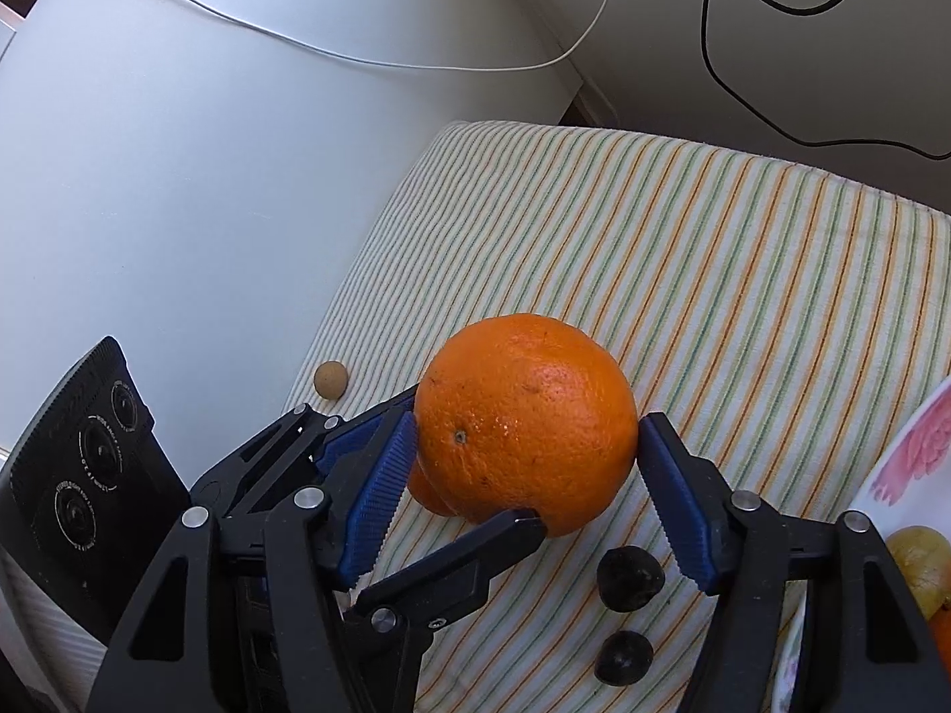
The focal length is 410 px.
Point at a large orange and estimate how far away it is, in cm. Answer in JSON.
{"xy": [525, 413], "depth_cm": 9.7}
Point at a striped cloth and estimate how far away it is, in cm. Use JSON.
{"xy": [779, 307], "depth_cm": 13.0}
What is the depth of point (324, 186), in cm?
27.9
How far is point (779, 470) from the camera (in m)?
0.11
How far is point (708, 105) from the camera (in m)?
0.34
